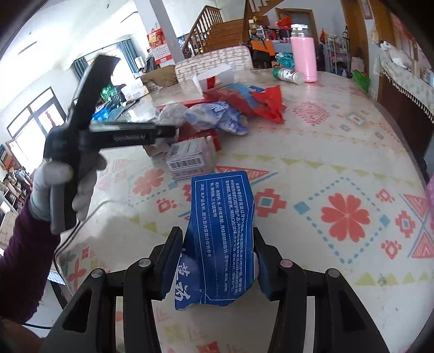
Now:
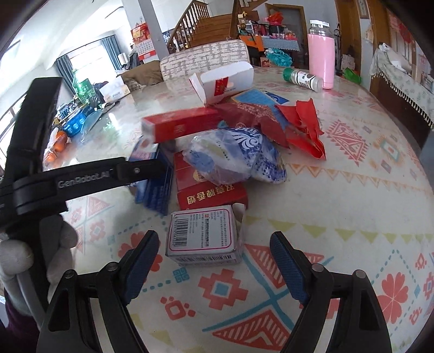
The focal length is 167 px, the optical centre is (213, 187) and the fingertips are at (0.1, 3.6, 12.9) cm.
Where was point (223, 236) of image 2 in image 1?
[196, 148]
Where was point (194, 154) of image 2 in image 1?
[187, 114]
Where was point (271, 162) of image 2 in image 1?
[236, 120]
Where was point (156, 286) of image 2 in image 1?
[156, 194]
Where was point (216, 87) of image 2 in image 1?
[208, 83]
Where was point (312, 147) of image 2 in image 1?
[271, 115]
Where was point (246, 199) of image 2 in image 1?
[218, 142]
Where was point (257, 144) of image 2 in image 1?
[223, 109]
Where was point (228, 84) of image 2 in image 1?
[216, 80]
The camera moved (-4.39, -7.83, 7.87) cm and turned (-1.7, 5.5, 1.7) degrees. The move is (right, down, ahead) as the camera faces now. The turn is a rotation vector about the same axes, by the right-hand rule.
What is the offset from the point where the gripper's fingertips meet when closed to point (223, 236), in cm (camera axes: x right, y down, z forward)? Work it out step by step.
Same point in image 1: (196, 148)
Lens distortion: small
Without the rotation = (196, 148) rotated by (1.7, -5.5, -1.7) degrees = (178, 143)
Shift in y = 143 - 236 = -93 px
Pixels from centre = 143 - 187 = -44 px
Depth = (focal length * move down - pixels from centre * move ahead) / shift = (167 * (-7.83) - (-44) * 7.87) / (-93) = (-1307.61 - (-346.28)) / (-93) = -961.33 / (-93) = 10.3 cm
Right of the camera = (x - centre x) * depth / focal length = (223 - 213) * 10.3 / 167 = 0.6 cm
Down from the camera = (y - centre y) * depth / focal length = (236 - 187) * 10.3 / 167 = 3.0 cm
From the fingertips = (right, down, depth) - fingertips = (0.6, 3.0, 10.3) - (0.1, 3.6, 12.9) = (0.5, -0.6, -2.6) cm
Is that point where the fingertips would close? maybe
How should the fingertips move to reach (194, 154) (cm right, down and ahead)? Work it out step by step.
Same point in image 1: (187, 114)
Lens distortion: too large to triangulate
Depth: about 12.4 cm
Right of the camera = (x - centre x) * depth / focal length = (194 - 213) * 12.4 / 167 = -1.4 cm
Down from the camera = (y - centre y) * depth / focal length = (154 - 187) * 12.4 / 167 = -2.5 cm
From the fingertips = (right, down, depth) - fingertips = (-1.4, -2.5, 12.4) - (0.1, 3.6, 12.9) = (-1.5, -6.1, -0.5) cm
Is that point where the fingertips would close? no
